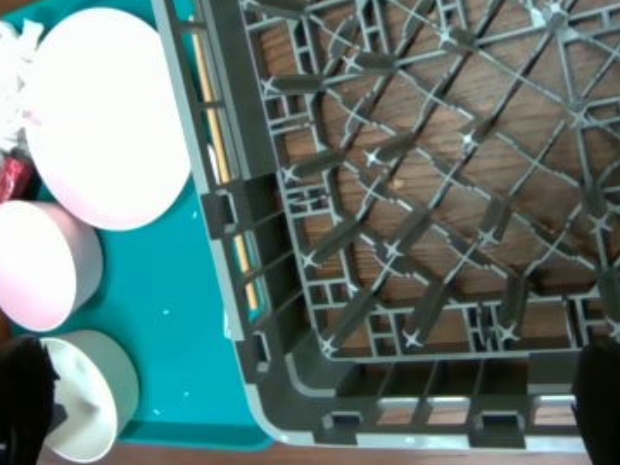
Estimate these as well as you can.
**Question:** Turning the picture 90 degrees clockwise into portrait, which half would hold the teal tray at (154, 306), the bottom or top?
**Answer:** top

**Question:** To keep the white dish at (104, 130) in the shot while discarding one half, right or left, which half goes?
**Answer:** right

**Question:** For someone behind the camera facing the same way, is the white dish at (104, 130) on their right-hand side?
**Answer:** no

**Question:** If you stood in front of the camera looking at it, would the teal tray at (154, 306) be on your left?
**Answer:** no

